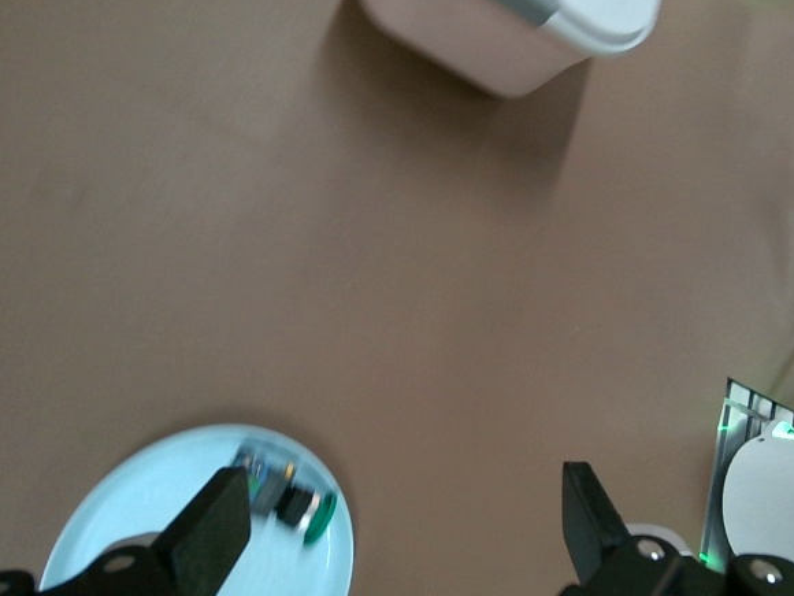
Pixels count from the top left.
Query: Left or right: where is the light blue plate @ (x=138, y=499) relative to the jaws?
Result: Relative to my fingers, the light blue plate @ (x=138, y=499) is on my left.
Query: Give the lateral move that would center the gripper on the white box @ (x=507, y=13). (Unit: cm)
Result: Measured left/right from the fingertips, the white box @ (x=507, y=13) sits 5.5 cm right.
